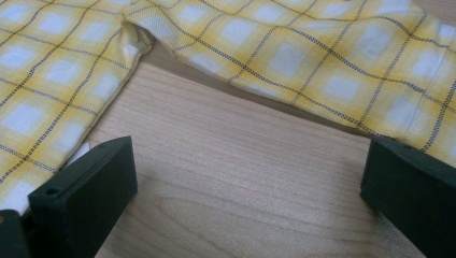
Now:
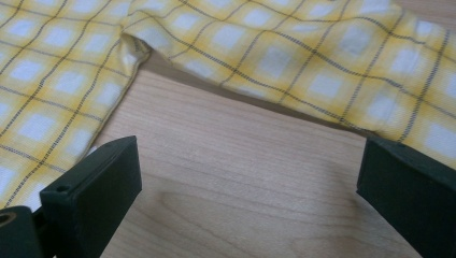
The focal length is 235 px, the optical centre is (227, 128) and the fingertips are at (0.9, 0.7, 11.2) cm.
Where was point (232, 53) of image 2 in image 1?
[242, 48]
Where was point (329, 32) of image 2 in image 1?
[347, 31]
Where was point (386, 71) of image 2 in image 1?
[407, 74]
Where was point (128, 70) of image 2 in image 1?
[128, 61]
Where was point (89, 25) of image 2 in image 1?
[88, 12]
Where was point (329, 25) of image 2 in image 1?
[346, 23]
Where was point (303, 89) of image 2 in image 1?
[318, 90]
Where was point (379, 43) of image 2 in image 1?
[399, 45]
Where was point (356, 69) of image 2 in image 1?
[374, 71]
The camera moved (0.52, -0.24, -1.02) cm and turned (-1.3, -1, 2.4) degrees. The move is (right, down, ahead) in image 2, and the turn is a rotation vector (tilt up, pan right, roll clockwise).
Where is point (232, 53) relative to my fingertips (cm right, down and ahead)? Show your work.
Same point in image 1: (242, 48)
Lens distortion: small
Corrected for the turn = (242, 48) rotated by (1.3, 1, -2.4) degrees = (243, 41)
Disparity in y = 41 − 53 = -12 px
Pixels from centre = 41 − 128 = -87 px
Depth = (focal length × move down − pixels from centre × move ahead) ÷ disparity = (235 × (-0.24) − (-87) × (-1.02)) ÷ (-12) = (-56.4 − 88.74) ÷ (-12) = -145.14 ÷ (-12) = 12.1 cm
Right of the camera = (x − centre x) × depth ÷ focal length = (232 − 227) × 12.1 ÷ 235 = 0.3 cm
Down from the camera = (y − centre y) × depth ÷ focal length = (53 − 128) × 12.1 ÷ 235 = -3.9 cm
From the fingertips = (right, down, depth) − fingertips = (0.3, -3.9, 12.1) − (0.9, 0.7, 11.2) = (-0.6, -4.6, 0.9) cm
Between the fingers? no
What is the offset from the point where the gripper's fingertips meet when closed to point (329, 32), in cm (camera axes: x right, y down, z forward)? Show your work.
Same point in image 1: (347, 31)
Lens distortion: small
Corrected for the turn = (347, 31) rotated by (1.3, 1, -2.4) degrees = (349, 19)
Disparity in x = 349 − 329 = 20 px
Pixels from centre = 349 − 227 = 122 px
Depth = (focal length × move right − pixels from centre × move ahead) ÷ disparity = (235 × 0.52 − 122 × (-1.02)) ÷ 20 = (122.2 − (-124.44)) ÷ 20 = 246.64 ÷ 20 = 12.3 cm
Right of the camera = (x − centre x) × depth ÷ focal length = (329 − 227) × 12.3 ÷ 235 = 5.3 cm
Down from the camera = (y − centre y) × depth ÷ focal length = (32 − 128) × 12.3 ÷ 235 = -5.0 cm
From the fingertips = (right, down, depth) − fingertips = (5.3, -5.0, 12.3) − (0.9, 0.7, 11.2) = (4.4, -5.7, 1.1) cm
Between the fingers? no
